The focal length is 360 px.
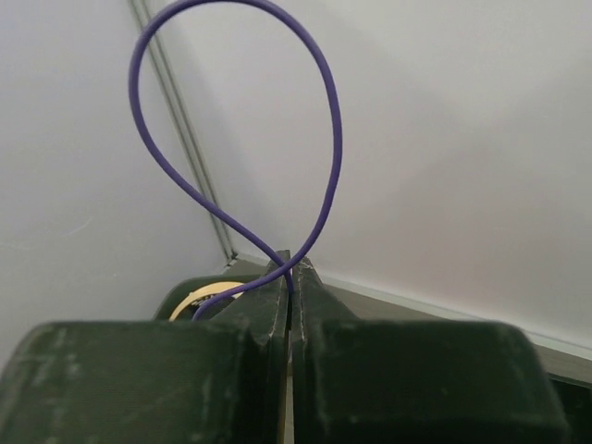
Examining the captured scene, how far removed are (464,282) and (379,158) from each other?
11.68 inches

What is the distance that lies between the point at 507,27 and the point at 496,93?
0.08 m

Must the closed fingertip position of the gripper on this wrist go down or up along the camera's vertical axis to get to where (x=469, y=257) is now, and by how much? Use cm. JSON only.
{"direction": "down", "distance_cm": 4.8}

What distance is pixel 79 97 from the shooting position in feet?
2.17

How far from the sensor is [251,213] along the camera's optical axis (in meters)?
0.94

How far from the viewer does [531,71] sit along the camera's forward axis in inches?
18.08

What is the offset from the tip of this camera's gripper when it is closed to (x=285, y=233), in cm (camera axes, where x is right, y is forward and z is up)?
(-2.7, 76.0, -1.2)

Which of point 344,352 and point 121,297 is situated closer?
point 344,352

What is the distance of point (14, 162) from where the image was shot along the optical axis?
59.6 centimetres

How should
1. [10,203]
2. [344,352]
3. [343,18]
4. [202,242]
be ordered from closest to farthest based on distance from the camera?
[344,352], [343,18], [10,203], [202,242]

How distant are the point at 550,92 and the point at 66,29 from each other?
0.77 metres

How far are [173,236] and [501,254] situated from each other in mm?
718

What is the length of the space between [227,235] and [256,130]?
0.37 m

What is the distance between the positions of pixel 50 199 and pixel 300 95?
1.614 ft

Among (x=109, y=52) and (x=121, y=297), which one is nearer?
(x=109, y=52)

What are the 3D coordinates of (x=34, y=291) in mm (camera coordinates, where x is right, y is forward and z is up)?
(-481, 656, -129)

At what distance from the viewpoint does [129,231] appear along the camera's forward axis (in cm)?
79.5

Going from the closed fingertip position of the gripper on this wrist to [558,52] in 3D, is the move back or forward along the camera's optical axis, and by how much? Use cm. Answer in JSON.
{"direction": "forward", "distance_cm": 28.6}

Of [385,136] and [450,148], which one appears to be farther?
[385,136]

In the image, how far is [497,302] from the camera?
0.68 meters

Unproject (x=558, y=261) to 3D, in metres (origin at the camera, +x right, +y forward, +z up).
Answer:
(0.420, 0.577, -0.064)

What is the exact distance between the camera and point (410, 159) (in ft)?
2.02

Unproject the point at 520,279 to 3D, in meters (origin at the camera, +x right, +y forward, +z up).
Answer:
(0.392, 0.632, -0.103)

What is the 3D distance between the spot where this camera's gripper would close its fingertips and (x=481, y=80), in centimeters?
47.9

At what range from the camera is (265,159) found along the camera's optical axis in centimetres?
80.0

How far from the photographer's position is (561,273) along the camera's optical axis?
0.58 meters

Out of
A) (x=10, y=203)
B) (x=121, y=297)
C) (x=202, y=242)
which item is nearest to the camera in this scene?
(x=10, y=203)
